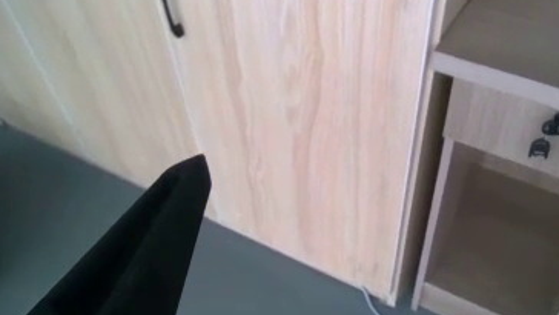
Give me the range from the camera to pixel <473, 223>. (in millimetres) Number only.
991
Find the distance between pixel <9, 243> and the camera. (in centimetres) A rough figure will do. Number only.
118
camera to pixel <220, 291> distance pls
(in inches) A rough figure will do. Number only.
42
